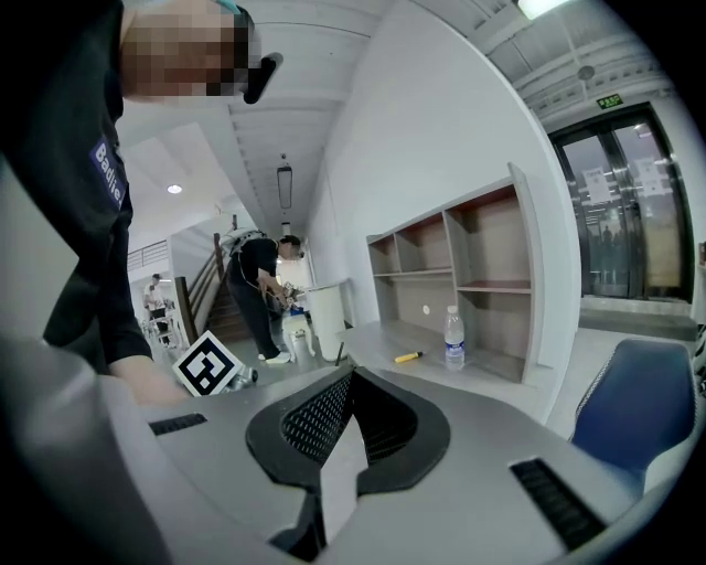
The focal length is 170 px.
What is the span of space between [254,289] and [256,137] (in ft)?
5.45

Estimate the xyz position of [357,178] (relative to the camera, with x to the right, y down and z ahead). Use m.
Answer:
(0.034, -0.808, 1.184)

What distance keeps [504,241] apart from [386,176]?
731 millimetres

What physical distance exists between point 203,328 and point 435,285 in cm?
339.4

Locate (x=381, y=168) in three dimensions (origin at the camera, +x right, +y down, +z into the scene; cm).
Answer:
(16.8, -69.2, 89.9)

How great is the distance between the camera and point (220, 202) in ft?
11.62

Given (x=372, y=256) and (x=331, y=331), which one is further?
(x=331, y=331)

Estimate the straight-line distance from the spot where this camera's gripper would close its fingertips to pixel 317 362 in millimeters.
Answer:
1531

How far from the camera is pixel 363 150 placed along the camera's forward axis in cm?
101.7

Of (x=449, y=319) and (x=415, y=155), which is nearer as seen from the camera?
(x=449, y=319)

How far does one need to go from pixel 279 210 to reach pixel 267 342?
2.83m

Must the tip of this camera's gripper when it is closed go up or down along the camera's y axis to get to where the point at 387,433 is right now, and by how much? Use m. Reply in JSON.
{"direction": "down", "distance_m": 0.028}

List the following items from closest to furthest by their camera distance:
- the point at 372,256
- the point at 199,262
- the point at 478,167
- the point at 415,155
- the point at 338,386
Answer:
the point at 338,386 < the point at 478,167 < the point at 415,155 < the point at 372,256 < the point at 199,262

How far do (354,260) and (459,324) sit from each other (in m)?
1.20

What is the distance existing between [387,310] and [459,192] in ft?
2.42

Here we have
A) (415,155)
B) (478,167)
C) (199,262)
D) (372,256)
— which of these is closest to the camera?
(478,167)

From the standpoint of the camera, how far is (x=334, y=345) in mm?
1386

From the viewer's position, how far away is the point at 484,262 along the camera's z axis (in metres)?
0.47

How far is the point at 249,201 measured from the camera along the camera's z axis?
7.714ft

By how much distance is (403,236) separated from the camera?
740 mm

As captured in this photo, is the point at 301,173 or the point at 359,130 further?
the point at 301,173

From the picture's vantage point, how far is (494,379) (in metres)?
0.35

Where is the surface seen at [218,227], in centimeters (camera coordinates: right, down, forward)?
(-355.7, -141.5, 359.0)

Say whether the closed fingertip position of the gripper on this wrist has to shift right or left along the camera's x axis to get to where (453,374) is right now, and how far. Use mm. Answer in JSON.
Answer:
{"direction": "right", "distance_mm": 316}

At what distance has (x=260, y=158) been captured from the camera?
1669 millimetres

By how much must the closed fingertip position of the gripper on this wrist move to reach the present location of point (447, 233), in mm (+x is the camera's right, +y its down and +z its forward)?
(303, -205, 369)

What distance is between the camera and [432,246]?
675mm
